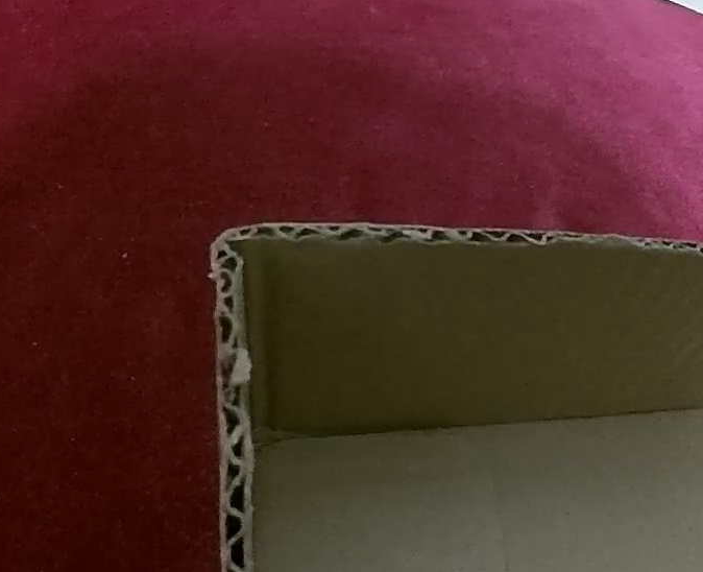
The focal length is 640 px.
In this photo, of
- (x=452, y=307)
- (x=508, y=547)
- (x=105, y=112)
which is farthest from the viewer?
(x=105, y=112)

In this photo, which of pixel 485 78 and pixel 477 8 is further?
pixel 477 8

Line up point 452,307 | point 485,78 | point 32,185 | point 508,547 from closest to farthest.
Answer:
point 452,307 → point 508,547 → point 32,185 → point 485,78

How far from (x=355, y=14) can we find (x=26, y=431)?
0.663 feet

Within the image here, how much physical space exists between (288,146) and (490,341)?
0.103 m

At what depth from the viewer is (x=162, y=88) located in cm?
20.8

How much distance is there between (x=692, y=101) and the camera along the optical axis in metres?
0.255

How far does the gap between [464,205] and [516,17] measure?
131 millimetres

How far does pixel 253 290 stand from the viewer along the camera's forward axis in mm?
99

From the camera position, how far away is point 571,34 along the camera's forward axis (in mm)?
265

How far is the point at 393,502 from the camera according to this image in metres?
0.134

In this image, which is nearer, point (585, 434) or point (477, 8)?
point (585, 434)

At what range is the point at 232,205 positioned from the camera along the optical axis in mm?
179

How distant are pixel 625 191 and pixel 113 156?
6.62 inches

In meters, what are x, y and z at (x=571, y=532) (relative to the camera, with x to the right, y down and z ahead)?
(0.053, 0.054, 0.136)

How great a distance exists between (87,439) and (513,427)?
101 millimetres

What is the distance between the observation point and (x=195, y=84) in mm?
211

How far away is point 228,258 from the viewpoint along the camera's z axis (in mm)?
88

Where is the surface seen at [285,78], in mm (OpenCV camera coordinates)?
(-21, -73, 216)

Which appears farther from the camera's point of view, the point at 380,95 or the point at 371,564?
the point at 380,95

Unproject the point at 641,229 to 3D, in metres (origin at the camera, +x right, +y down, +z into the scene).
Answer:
(0.097, -0.023, 0.200)

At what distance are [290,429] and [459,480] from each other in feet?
0.132

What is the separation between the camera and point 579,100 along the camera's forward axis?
0.771 feet
